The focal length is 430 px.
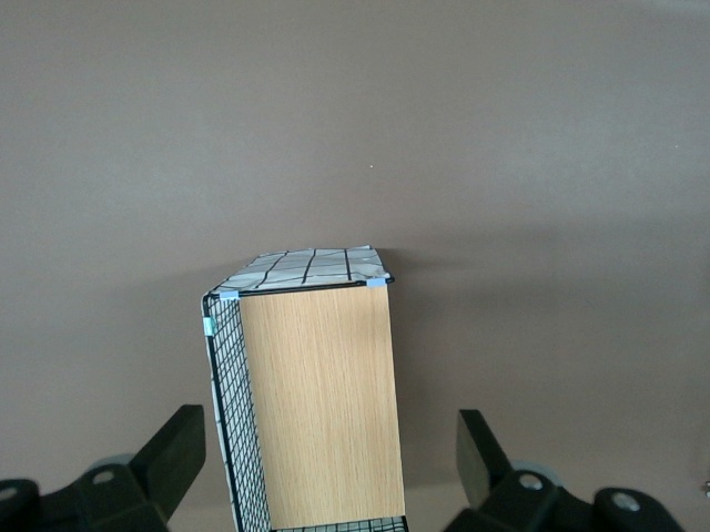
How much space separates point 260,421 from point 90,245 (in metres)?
0.33

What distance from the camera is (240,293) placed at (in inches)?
14.45

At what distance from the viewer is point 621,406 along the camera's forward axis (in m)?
0.60

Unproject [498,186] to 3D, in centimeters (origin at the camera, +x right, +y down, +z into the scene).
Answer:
(17.9, -10.8, 54.7)

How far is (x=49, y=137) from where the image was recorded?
0.53 m

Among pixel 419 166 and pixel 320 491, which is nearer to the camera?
pixel 320 491

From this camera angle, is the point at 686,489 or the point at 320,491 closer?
the point at 320,491

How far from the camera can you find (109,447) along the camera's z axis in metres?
0.61

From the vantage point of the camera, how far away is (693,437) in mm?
613

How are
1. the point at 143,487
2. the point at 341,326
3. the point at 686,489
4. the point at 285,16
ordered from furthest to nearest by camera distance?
the point at 686,489, the point at 285,16, the point at 341,326, the point at 143,487

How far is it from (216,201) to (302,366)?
0.25m

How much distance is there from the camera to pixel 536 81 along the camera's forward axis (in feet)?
1.73

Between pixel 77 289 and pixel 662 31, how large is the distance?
801mm

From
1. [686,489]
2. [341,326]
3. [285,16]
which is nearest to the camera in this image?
[341,326]

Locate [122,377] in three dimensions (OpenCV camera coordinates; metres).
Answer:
(-0.315, 0.141, 0.572)

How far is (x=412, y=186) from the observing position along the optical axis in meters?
0.55

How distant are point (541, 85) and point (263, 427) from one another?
51.1 centimetres

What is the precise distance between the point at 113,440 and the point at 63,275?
0.24 m

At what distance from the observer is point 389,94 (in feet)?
1.73

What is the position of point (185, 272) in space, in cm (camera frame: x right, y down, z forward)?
(-22.2, 0.0, 55.3)

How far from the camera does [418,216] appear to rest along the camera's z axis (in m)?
0.55

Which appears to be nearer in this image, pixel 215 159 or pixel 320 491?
pixel 320 491

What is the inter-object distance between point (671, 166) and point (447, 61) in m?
0.32
